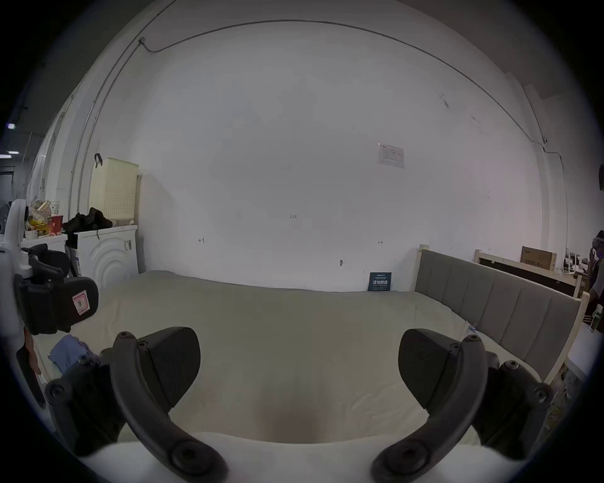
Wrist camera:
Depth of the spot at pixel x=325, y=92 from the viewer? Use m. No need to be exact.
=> 1.03 meters
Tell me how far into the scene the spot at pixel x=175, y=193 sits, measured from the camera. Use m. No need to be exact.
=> 1.10 meters
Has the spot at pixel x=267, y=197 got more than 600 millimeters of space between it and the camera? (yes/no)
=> yes
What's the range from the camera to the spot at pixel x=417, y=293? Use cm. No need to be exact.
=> 104 centimeters
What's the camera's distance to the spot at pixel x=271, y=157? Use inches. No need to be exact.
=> 43 inches
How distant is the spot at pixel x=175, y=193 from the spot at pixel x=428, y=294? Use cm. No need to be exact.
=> 192 centimeters
